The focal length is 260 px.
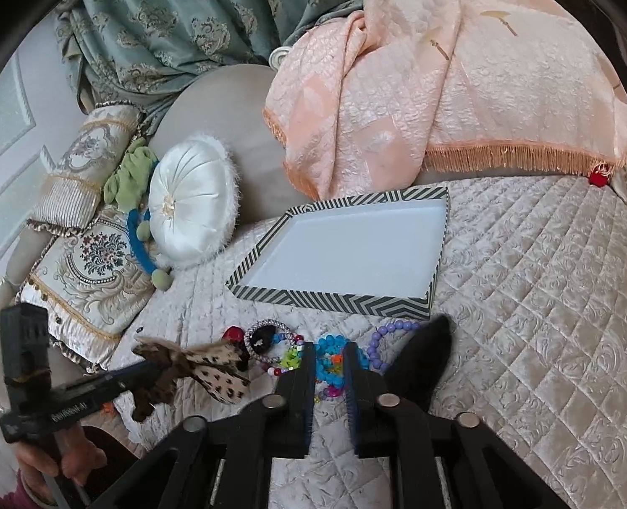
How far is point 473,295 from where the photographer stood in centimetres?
23.6

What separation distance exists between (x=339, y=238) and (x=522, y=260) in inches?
11.32

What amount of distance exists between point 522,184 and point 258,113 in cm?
60.1

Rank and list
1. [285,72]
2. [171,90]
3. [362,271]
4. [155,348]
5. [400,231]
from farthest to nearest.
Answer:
[171,90]
[285,72]
[400,231]
[362,271]
[155,348]

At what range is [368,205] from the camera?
17.87 inches

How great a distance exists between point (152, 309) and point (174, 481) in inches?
28.99

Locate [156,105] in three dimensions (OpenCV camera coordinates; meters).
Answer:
(-0.616, -0.605, 0.759)

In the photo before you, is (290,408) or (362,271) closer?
(290,408)

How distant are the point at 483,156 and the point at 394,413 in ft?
1.549

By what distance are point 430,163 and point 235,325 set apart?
1.460 feet

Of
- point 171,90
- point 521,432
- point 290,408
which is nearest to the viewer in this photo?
point 290,408

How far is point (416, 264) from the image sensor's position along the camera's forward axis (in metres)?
0.307

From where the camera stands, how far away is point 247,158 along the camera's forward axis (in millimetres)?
652

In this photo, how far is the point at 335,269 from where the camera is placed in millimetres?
375

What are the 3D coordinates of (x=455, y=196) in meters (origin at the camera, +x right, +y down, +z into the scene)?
(0.243, -0.107, 0.392)

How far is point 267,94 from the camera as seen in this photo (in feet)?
1.769

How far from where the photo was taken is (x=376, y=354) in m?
0.232

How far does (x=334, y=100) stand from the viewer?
454mm

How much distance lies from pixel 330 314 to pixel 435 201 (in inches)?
9.65

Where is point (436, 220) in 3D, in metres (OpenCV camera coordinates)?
(0.183, -0.054, 0.355)

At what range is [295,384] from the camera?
88 millimetres

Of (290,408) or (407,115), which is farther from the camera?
(407,115)

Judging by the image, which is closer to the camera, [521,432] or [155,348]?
[521,432]
